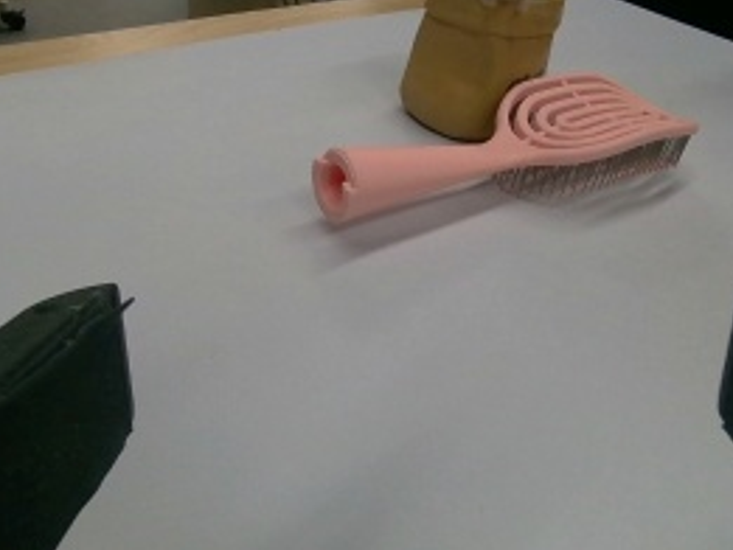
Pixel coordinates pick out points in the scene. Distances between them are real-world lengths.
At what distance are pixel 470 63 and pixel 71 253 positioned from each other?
0.215m

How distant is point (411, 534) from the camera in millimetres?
165

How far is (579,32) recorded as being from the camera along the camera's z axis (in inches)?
20.91

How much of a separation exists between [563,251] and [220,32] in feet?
1.123

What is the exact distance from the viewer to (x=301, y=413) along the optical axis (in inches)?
7.51

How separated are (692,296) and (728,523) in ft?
0.361

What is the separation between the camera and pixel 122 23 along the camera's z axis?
1.980m

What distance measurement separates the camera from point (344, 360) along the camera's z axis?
0.688 feet

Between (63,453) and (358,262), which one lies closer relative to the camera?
(63,453)

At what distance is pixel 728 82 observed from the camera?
48.0 cm

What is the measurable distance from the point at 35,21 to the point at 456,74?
2.063 m

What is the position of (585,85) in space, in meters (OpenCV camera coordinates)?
(0.122, -0.106, 0.338)

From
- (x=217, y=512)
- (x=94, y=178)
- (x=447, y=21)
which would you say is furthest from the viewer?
(x=447, y=21)

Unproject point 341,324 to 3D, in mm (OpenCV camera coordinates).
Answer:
(-9, 18, 223)

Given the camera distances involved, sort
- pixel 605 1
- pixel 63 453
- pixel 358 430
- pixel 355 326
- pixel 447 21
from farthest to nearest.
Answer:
pixel 605 1 → pixel 447 21 → pixel 355 326 → pixel 358 430 → pixel 63 453

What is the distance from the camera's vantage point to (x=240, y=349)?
20.7cm

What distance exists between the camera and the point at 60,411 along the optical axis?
7.0 centimetres

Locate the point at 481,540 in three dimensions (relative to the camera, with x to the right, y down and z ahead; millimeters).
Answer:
(31, 72, 167)

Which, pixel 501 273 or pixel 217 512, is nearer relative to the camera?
pixel 217 512

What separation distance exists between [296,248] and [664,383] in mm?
149

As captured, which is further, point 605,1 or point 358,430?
point 605,1

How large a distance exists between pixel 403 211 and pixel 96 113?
172 millimetres

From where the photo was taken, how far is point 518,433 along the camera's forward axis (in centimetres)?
19.5
